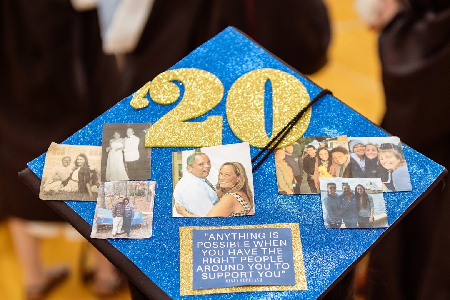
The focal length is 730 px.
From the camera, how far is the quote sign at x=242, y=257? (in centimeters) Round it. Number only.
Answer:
55
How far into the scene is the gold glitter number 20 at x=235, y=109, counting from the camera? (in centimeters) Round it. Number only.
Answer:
61
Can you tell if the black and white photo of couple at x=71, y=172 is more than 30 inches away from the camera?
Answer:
No.
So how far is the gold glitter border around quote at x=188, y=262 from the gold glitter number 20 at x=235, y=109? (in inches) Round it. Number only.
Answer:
5
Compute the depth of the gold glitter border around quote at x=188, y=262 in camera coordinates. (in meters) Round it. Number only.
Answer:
0.55
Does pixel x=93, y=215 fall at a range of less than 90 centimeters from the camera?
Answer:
Yes.
